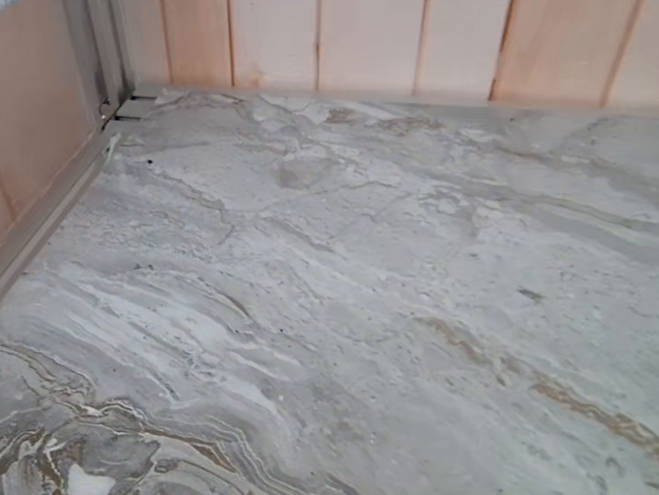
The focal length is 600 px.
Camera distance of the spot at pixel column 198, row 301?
Depth: 0.291 m.
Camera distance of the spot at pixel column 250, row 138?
Depth: 0.397 m.
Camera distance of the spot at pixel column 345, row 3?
Depth: 0.446 m.
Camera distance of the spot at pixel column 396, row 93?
Depth: 0.470 m.
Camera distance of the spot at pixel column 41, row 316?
Depth: 0.283 m.
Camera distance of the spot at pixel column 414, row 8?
Depth: 0.441 m.
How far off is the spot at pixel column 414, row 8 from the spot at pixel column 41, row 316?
My estimate is 0.304 m.
